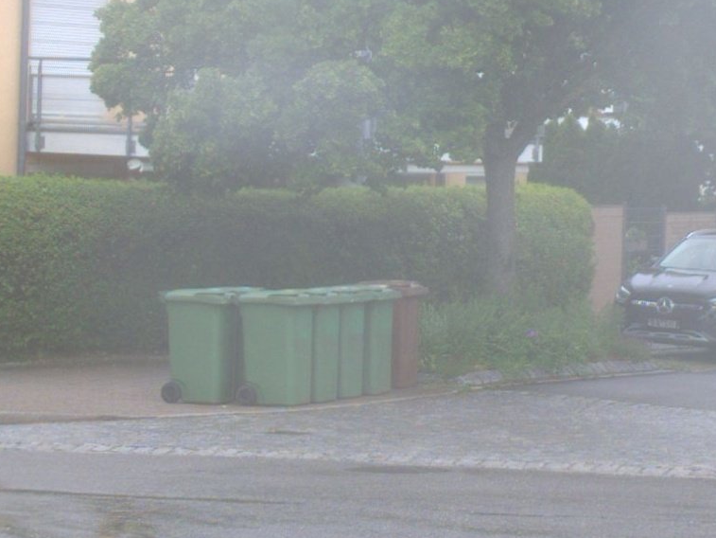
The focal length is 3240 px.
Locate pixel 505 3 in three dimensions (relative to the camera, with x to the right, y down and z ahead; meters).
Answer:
(1.46, -2.60, 31.96)

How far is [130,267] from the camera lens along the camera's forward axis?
3528cm

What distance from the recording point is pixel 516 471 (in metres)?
24.5

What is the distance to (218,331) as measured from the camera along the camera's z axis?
30483mm

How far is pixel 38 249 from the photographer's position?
34719mm

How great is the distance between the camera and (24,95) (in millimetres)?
42587

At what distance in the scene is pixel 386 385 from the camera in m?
31.5

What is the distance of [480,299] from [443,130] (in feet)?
27.3

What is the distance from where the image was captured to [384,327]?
31.3m

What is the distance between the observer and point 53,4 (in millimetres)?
43031

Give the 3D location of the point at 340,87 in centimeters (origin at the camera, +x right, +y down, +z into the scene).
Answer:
(-18, -177, 3178)

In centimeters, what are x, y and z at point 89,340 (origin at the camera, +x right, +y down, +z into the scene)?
(-292, 77, 3531)

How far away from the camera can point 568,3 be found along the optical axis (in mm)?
31990

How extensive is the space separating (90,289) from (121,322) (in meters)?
0.52
